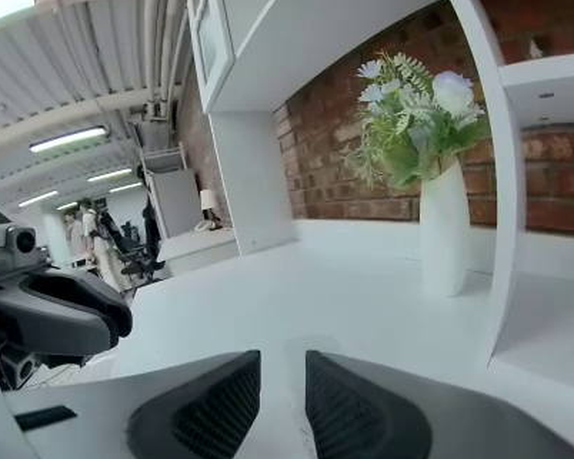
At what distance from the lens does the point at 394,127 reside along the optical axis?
0.232m

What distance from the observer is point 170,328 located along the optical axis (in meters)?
0.340

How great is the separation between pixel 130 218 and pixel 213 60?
189.16 inches

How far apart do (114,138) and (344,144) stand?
4832 mm

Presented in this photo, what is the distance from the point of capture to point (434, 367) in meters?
0.169

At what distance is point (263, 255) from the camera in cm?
71.8

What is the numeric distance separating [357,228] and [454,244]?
318 millimetres

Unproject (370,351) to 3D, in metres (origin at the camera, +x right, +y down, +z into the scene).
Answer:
(0.098, 0.140, 0.218)

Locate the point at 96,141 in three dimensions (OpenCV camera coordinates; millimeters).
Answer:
(-3643, -1770, 3201)

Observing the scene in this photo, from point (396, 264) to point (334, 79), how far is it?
56.1 cm

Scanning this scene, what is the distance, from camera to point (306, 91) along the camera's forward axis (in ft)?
2.297

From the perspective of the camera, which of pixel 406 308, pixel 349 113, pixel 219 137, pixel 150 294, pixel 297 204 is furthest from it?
pixel 297 204

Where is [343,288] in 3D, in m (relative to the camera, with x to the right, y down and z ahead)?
(0.106, 0.110, 0.386)

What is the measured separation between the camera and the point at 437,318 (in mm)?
239

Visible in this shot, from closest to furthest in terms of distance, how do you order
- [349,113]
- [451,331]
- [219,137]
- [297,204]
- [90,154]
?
[451,331] → [349,113] → [219,137] → [297,204] → [90,154]

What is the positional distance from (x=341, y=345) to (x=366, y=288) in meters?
0.154

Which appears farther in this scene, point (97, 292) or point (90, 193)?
point (90, 193)

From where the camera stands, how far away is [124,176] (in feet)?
12.884

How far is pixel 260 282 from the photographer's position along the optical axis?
1.607 ft

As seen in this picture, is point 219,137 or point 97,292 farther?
point 219,137

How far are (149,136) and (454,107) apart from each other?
4805 mm

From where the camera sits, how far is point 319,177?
77.4 cm

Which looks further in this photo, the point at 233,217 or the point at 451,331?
the point at 233,217
